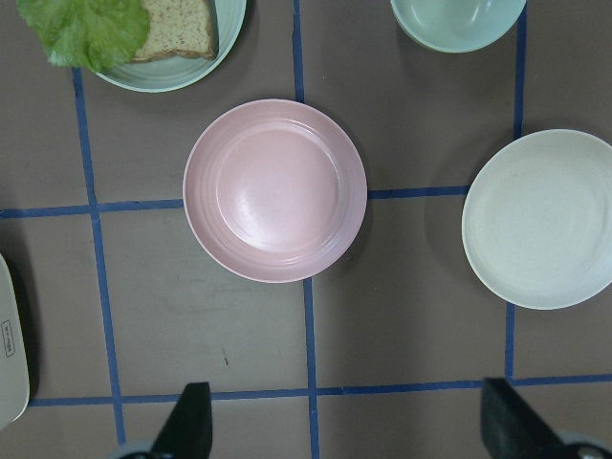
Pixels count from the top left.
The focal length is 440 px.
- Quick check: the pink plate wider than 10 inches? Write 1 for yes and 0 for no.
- 0
